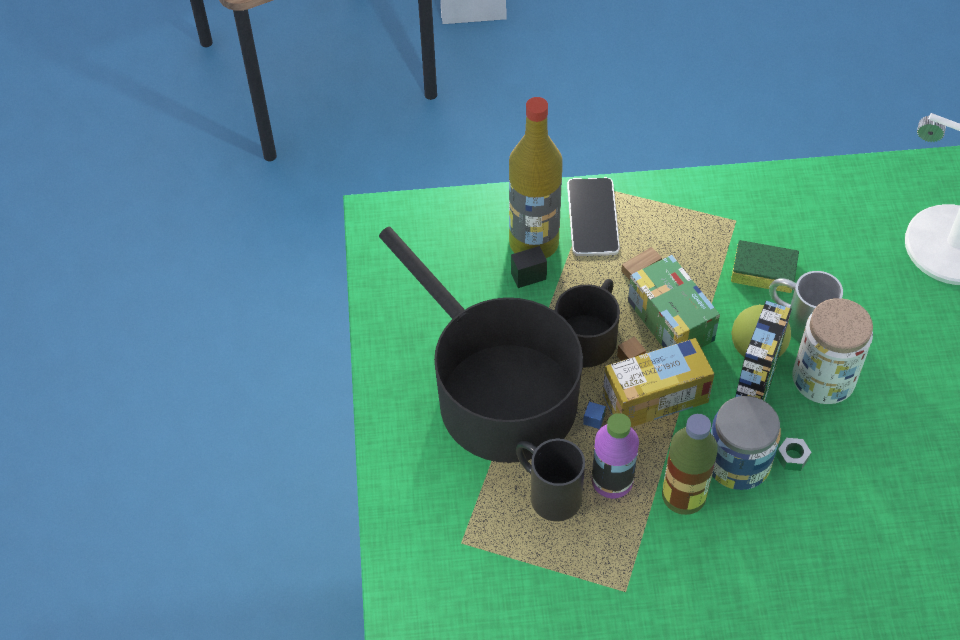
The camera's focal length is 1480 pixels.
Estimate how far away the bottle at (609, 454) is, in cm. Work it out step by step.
Physical size ≈ 5.4 cm
Edge pixels: (594, 453), (636, 458)
Size in pixels = √((636 - 594)² + (458 - 453)²) = 42 px
Depth = focal length × physical size / size in pixels = 1480 × 5.4 / 42 = 190.3 cm
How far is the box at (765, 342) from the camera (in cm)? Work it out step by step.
Physical size ≈ 12.7 cm
Edge pixels: (751, 395), (776, 304)
Size in pixels = √((776 - 751)² + (395 - 304)²) = 94 px
Depth = focal length × physical size / size in pixels = 1480 × 12.7 / 94 = 200.0 cm
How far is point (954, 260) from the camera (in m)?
2.192
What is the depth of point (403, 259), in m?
2.063
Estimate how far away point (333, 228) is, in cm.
302.9
